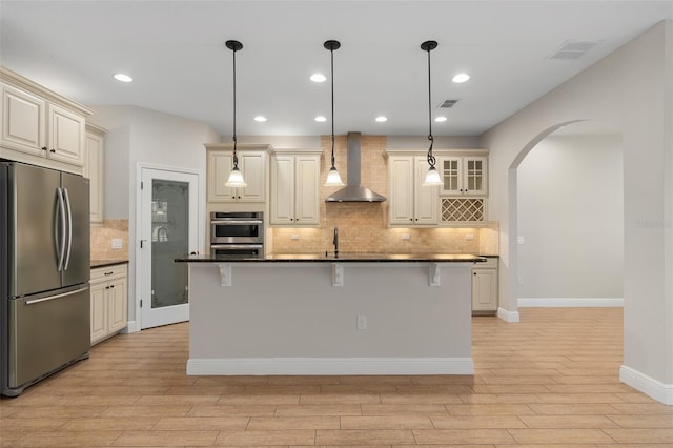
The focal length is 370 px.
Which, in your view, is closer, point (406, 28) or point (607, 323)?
point (406, 28)

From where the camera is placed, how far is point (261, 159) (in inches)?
220

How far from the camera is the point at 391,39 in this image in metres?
3.13

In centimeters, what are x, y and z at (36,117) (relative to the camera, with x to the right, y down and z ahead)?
(-268, -95, 326)

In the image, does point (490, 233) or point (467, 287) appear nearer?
point (467, 287)

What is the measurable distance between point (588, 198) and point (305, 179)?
4.89m

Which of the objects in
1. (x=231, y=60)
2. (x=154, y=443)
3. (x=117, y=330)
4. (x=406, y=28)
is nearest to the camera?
(x=154, y=443)

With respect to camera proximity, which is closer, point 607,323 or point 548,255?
point 607,323

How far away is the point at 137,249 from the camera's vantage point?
15.8ft

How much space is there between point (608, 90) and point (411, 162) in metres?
2.88

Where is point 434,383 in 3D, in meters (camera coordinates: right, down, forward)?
(0.85, 1.38, 3.15)

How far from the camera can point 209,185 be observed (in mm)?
5543

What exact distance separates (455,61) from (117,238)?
457 centimetres

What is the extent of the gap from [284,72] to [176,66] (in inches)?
42.4

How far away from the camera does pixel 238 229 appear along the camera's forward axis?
549 centimetres

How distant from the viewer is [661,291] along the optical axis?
282 centimetres

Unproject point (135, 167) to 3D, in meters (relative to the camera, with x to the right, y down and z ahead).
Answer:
(-2.66, -0.74, 4.82)

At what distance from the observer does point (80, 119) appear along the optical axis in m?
3.85

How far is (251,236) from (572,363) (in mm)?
4249

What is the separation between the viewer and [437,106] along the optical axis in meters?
4.86

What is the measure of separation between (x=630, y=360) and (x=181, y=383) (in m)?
3.87

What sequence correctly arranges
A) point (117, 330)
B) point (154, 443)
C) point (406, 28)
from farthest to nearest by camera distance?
point (117, 330)
point (406, 28)
point (154, 443)

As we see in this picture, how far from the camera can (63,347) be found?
3.33 meters
